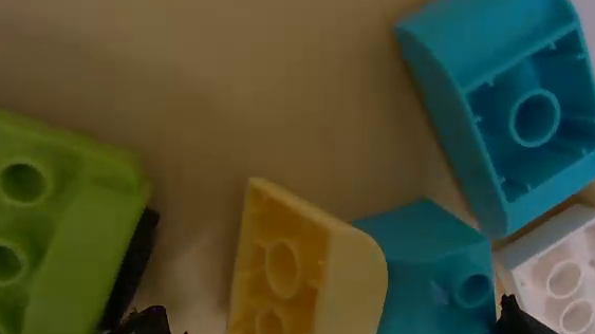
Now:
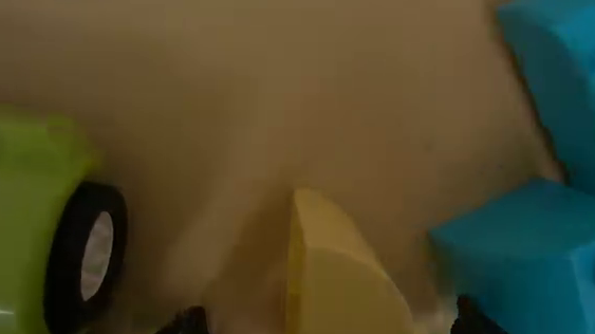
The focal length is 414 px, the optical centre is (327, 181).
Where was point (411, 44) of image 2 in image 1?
[321, 53]
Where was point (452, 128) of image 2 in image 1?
[356, 126]
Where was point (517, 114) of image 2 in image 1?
[411, 118]
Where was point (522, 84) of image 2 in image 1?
[416, 92]
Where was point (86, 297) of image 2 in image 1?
moved
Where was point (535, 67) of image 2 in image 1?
[422, 79]
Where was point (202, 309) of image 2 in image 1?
on the gripper
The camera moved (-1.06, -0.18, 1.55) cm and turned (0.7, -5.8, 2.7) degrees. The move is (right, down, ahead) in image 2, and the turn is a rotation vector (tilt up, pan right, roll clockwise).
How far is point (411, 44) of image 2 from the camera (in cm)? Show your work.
Same point in image 1: (321, 53)
Lens distortion: small
Corrected for the turn = (321, 53) rotated by (-0.7, 5.8, -2.7) degrees = (357, 58)
Parallax in x = 357 - 411 = -54 px
Pixels from centre = 357 - 327 = 30 px
Depth = (focal length * move right - pixels from centre * move ahead) / parallax = (414 * (-1.06) - 30 * 1.55) / (-54) = (-438.84 - 46.5) / (-54) = -485.34 / (-54) = 9.0 cm
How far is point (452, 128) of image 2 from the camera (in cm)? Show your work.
Same point in image 1: (356, 126)
Lens distortion: small
Corrected for the turn = (356, 126) rotated by (-0.7, 5.8, -2.7) degrees = (396, 128)
Parallax in x = 396 - 452 = -56 px
Pixels from centre = 396 - 327 = 69 px
Depth = (focal length * move right - pixels from centre * move ahead) / parallax = (414 * (-1.06) - 69 * 1.55) / (-56) = (-438.84 - 106.95) / (-56) = -545.79 / (-56) = 9.7 cm
